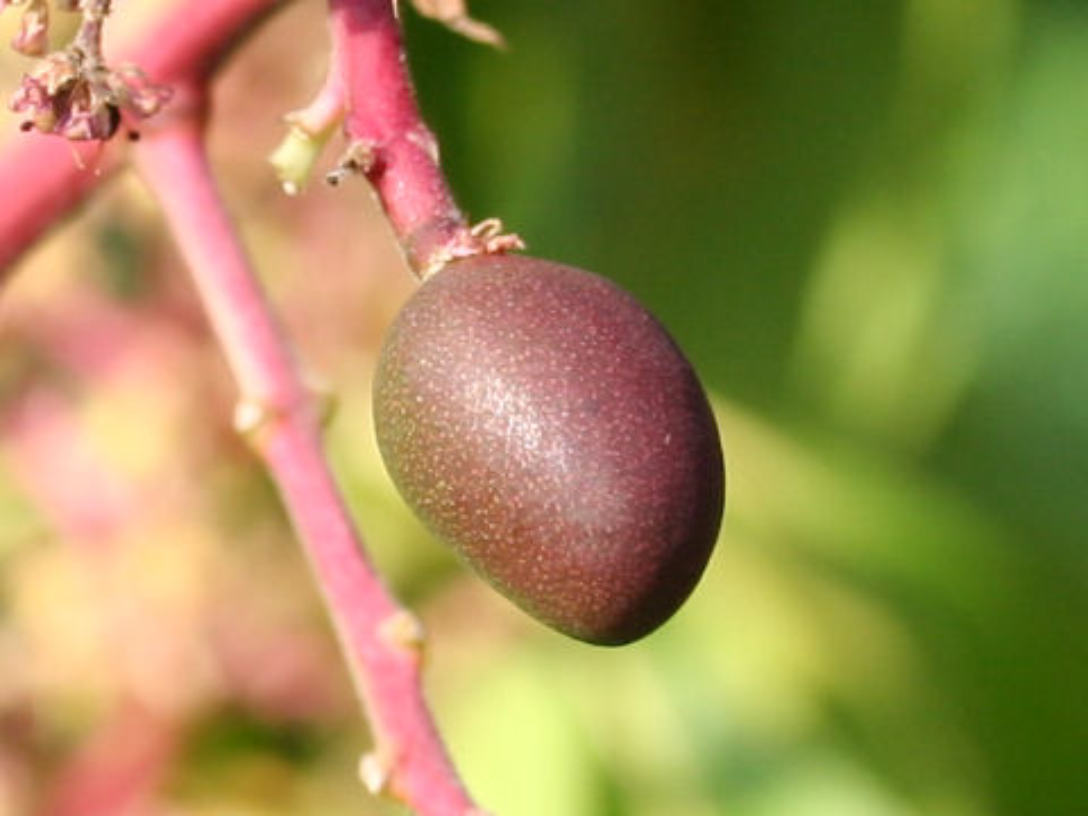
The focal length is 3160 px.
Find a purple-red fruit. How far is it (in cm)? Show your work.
Pixel: (551, 443)
Edge pixels: (434, 275), (674, 610)
Size in pixels = √((674 − 434)² + (610 − 275)²) = 412 px
Actual size ≈ 3.1 cm
Distance = focal length × actual size ÷ size in pixels = 3160 × 3.1 ÷ 412 = 23.8 cm
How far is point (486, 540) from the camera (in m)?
0.238
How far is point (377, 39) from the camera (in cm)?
25.2
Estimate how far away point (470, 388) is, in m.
0.238
